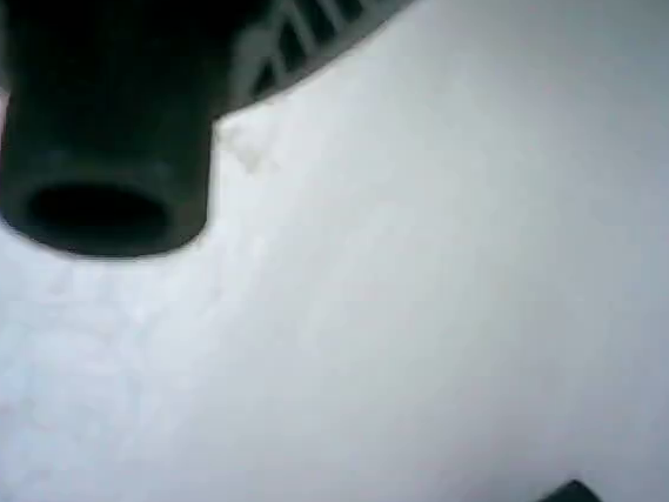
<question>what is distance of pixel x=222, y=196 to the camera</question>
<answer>24.4 cm.</answer>
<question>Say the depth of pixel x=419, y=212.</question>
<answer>25.2 cm.</answer>
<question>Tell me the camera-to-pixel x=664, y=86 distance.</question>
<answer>25.7 cm.</answer>
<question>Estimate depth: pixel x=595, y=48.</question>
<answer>25.2 cm.</answer>
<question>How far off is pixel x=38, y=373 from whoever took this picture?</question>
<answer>24.6 cm.</answer>
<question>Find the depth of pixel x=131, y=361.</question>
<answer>24.9 cm.</answer>
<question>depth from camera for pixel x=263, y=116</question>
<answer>24.2 cm.</answer>
